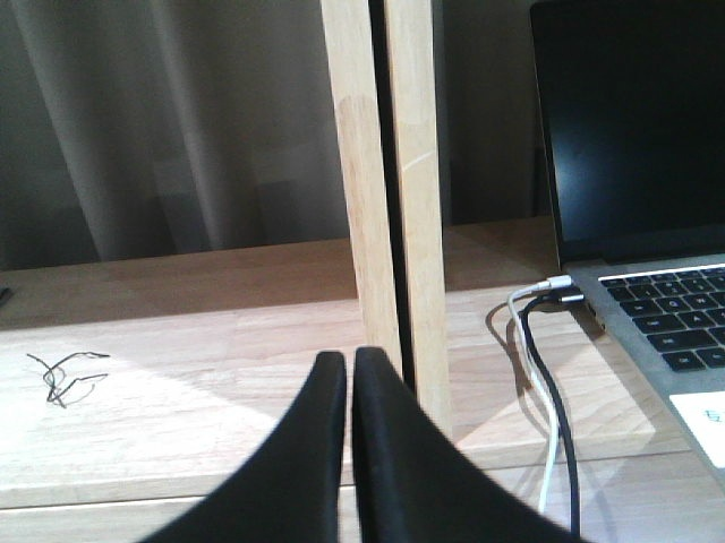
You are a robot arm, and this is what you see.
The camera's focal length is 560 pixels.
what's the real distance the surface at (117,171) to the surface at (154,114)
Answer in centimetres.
8.0 centimetres
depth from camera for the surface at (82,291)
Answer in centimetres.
55.6 centimetres
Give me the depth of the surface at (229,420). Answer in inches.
14.1 inches
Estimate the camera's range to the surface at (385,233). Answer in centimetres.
25.8 centimetres
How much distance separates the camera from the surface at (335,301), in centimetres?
47.5 centimetres
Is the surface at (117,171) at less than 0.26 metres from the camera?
nope
